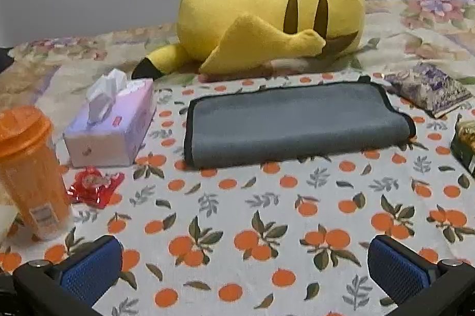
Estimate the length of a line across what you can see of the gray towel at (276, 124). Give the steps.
Actual size ~ 31.3 cm
Endpoints: (184, 136), (397, 109)
Apparent size = sqrt((397 - 184)**2 + (136 - 109)**2) = 215 px
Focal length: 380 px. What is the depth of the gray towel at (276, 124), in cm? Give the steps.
Distance from the camera = focal length * actual size / apparent size = 380 * 31.3 / 215 = 55.3 cm
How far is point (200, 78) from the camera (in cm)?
75.3
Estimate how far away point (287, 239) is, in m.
0.375
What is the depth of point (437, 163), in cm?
45.3
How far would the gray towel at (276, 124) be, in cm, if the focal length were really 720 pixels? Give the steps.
Distance from the camera = focal length * actual size / apparent size = 720 * 31.3 / 215 = 104.8 cm
